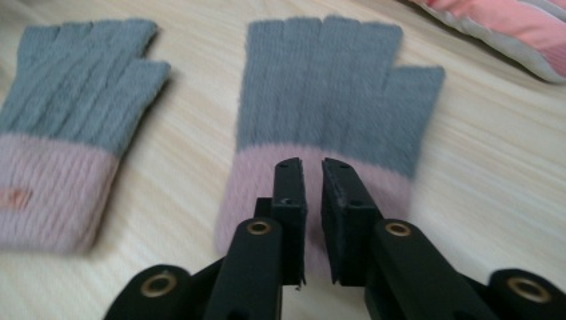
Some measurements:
Question: Give an estimate of the distance between the surface at <134, 180> and the surface at <218, 239>. Answer in centimetres. A rough figure will do.
Answer: 6 cm

Question: Range to the surface at <287, 56>? Answer in centimetres. A rough figure will do.
Answer: 17 cm

Question: Find the depth of the surface at <218, 239>. Answer in centimetres. A rough figure will do.
Answer: 14 cm

Question: Need depth of the surface at <150, 162> from the camera. Answer in centimetres. A rough figure will do.
Answer: 16 cm

Question: Has the surface at <234, 80> got more than 9 cm of space between it and the camera? (Y/N)
Answer: Y

Question: Depth reading at the surface at <134, 180>? Answer in centimetres. A rough figure will do.
Answer: 16 cm

Question: Estimate how far from the lens the surface at <140, 104> is. Answer in centimetres. A rough figure will do.
Answer: 16 cm

